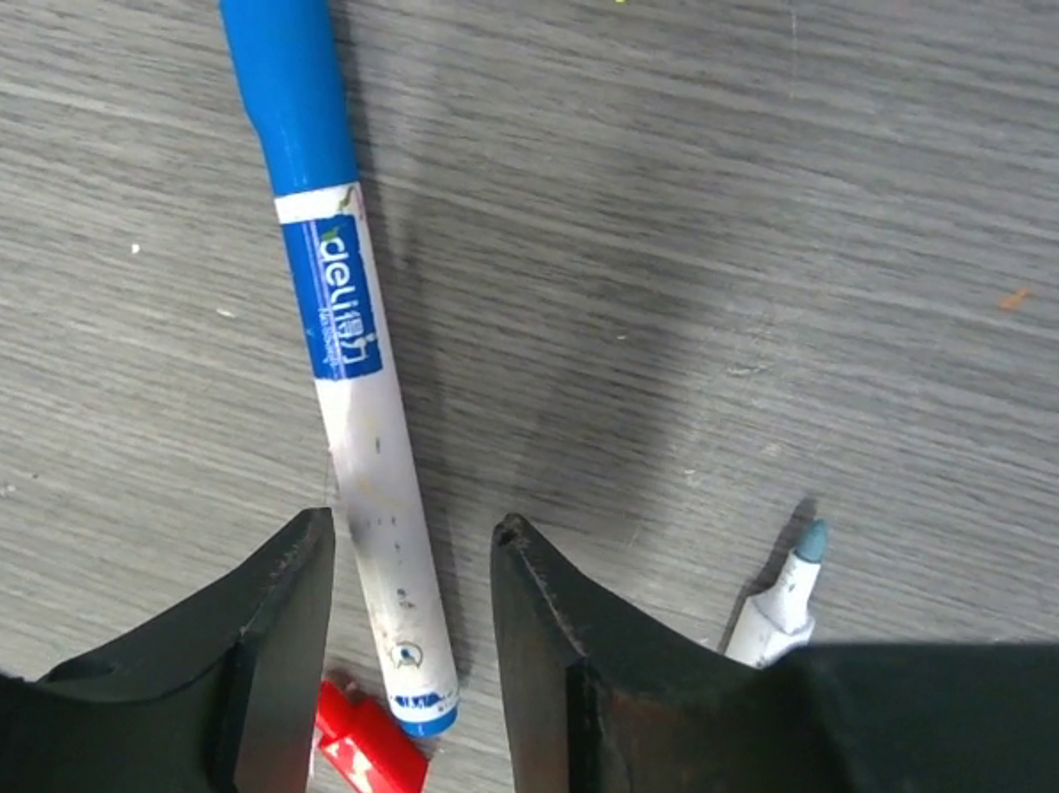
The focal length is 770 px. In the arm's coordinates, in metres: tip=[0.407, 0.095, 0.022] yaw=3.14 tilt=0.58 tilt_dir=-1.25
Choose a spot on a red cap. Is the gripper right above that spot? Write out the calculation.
Red cap: pixel (376, 754)
Where the gripper would land: (406, 528)
Error right in the image ≈ -0.008 m
Error up in the image ≈ -0.058 m
Image right, in the arm's axes = (cos(yaw), sin(yaw)) = (cos(3.14), sin(3.14)) = (-1.000, 0.002)
Image up, in the arm's axes = (-sin(yaw), cos(yaw)) = (-0.002, -1.000)
Move = error right * image right + error up * image up = -0.008 * (-1.000, 0.002) + (-0.058) * (-0.002, -1.000) = (0.008, 0.058) m
Target = tip + move = (0.407, 0.095) + (0.008, 0.058) = (0.415, 0.153) m
Distance to move = sqrt(0.008^2 + 0.058^2) = 0.059 m
Lined up (within 0.02 m)? 0.059 >= 0.02, so no
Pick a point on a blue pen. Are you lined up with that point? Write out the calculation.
Blue pen: pixel (362, 426)
Where the gripper would land: (406, 528)
Error right in the image ≈ -0.006 m
Error up in the image ≈ 0.023 m
Image right, in the arm's axes = (cos(yaw), sin(yaw)) = (cos(3.14), sin(3.14)) = (-1.000, 0.002)
Image up, in the arm's axes = (-sin(yaw), cos(yaw)) = (-0.002, -1.000)
Move = error right * image right + error up * image up = -0.006 * (-1.000, 0.002) + 0.023 * (-0.002, -1.000) = (0.006, -0.023) m
Target = tip + move = (0.407, 0.095) + (0.006, -0.023) = (0.413, 0.072) m
Distance to move = sqrt(0.006^2 + (-0.023)^2) = 0.024 m
Lined up (within 0.02 m)? 0.024 >= 0.02, so no
